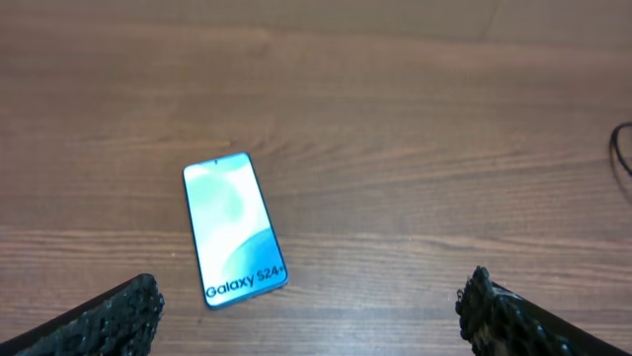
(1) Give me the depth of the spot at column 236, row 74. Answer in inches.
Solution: 18.0 in or so.
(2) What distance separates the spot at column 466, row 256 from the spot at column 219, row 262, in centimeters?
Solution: I'd say 23.9 cm.
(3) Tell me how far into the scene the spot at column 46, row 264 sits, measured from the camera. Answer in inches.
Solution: That's 11.4 in.
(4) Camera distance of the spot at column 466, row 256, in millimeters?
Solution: Approximately 318 mm.
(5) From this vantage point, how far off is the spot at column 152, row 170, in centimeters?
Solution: Somewhere near 35.4 cm.
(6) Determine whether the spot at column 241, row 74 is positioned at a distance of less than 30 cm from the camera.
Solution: No.
